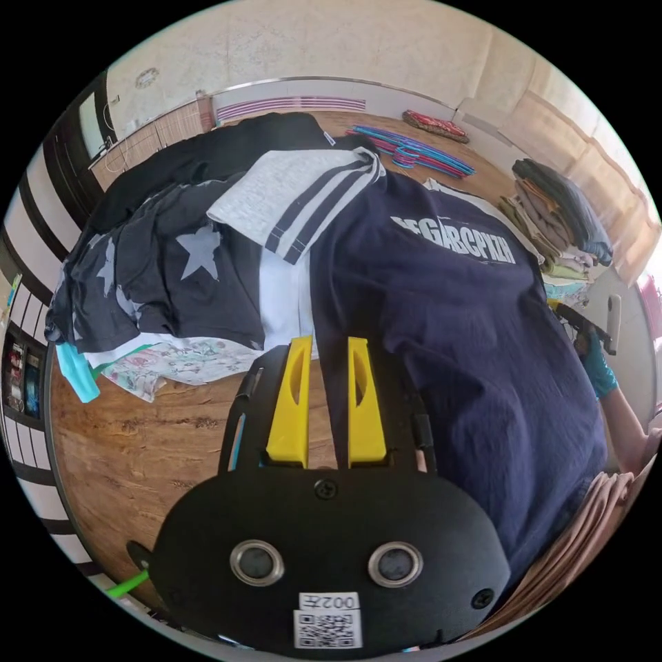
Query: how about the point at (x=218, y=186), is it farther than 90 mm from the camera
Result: Yes.
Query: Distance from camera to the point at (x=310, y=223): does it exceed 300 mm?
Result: No.
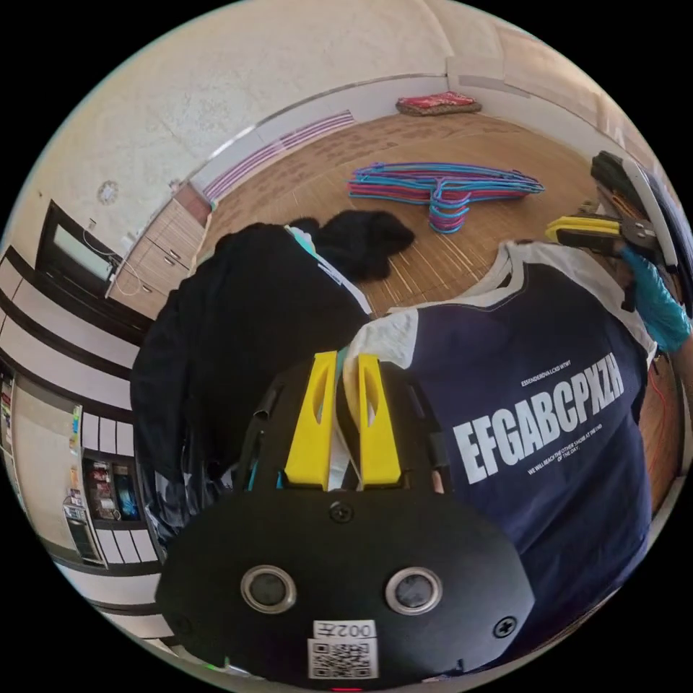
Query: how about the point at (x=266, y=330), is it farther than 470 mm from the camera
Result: No.
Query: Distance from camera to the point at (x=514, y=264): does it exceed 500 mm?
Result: No.
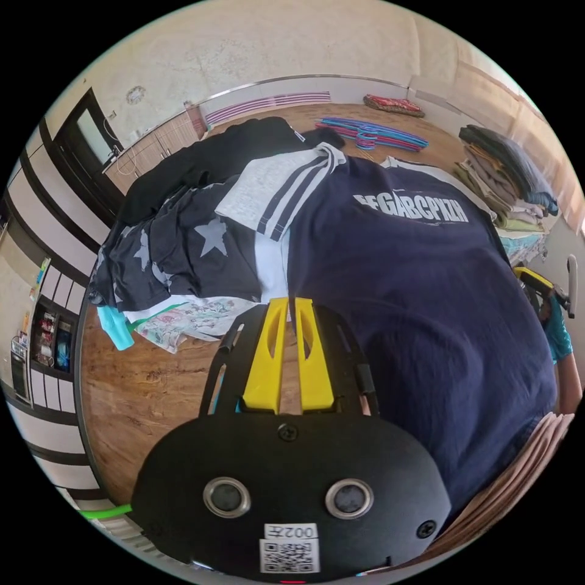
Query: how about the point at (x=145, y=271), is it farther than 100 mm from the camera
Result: Yes.
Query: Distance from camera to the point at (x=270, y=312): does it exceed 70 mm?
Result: Yes.
